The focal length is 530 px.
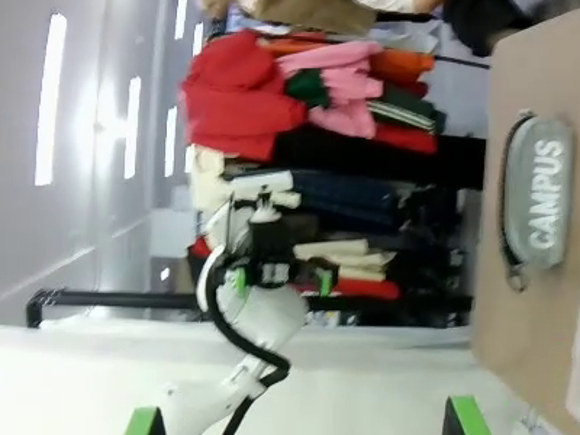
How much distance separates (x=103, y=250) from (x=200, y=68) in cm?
274.7

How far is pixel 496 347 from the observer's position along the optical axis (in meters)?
0.845

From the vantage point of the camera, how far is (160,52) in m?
5.305

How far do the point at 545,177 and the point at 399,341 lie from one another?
5.322 ft

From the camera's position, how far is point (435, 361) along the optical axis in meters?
1.962

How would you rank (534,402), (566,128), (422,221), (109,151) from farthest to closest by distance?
(109,151), (422,221), (534,402), (566,128)

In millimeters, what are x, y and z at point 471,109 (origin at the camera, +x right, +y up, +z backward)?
(1054, 643, -2901)

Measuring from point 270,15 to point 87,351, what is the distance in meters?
2.017

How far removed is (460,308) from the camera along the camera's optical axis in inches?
90.23

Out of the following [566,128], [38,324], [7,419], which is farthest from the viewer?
[38,324]

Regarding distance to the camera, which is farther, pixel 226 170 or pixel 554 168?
pixel 226 170

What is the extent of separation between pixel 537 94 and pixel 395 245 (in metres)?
1.313

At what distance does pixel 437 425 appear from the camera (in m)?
1.888

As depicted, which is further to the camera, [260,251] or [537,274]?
[537,274]

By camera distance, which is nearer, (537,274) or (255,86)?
(537,274)

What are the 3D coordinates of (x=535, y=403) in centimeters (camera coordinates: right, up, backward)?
(37.0, -27.4, -69.4)

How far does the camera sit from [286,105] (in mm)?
1747

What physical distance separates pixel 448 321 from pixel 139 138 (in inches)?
140.53

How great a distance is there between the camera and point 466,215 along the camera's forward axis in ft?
9.784

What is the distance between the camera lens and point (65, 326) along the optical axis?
2.056 metres

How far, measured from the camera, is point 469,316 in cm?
270.5

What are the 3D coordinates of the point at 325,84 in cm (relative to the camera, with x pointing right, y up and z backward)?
(12.0, 45.5, -175.9)

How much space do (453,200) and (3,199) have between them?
2550 millimetres
